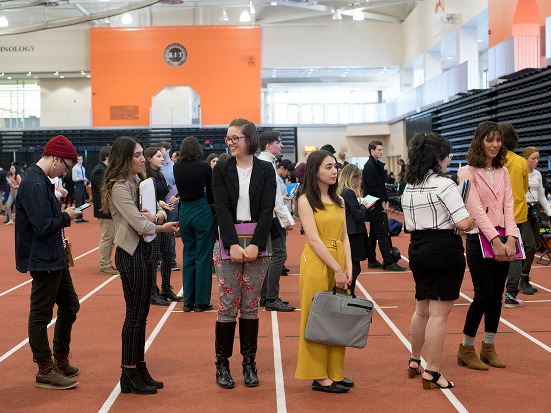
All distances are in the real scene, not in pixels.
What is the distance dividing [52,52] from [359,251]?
2837 cm

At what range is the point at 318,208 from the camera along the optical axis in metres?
3.56

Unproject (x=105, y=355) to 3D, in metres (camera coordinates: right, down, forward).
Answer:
(-1.25, 1.09, 4.38)

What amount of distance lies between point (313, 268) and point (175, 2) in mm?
26272

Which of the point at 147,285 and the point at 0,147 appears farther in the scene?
the point at 0,147

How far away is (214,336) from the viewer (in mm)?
4915

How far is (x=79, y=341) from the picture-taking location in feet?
15.6

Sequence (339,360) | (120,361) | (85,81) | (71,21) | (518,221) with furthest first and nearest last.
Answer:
(85,81)
(71,21)
(518,221)
(120,361)
(339,360)

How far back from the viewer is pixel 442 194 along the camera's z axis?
349 centimetres

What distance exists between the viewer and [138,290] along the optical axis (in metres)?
3.57

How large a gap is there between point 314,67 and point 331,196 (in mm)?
27064

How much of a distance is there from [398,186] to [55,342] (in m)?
14.4

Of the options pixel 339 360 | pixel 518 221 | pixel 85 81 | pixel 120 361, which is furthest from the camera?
pixel 85 81

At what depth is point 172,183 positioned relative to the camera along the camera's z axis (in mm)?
7902

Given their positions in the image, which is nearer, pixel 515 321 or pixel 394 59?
pixel 515 321

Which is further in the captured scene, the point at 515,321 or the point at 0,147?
the point at 0,147

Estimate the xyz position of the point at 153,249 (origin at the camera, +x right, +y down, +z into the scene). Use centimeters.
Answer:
(-127, 45, 621)

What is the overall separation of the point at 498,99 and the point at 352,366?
479 inches

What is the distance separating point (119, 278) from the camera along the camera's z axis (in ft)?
24.9

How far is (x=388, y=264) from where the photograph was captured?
8.01 meters

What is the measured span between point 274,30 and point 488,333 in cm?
2742

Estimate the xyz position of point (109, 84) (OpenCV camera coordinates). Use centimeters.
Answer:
(-802, -591, 2888)

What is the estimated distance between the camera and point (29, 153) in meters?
28.8
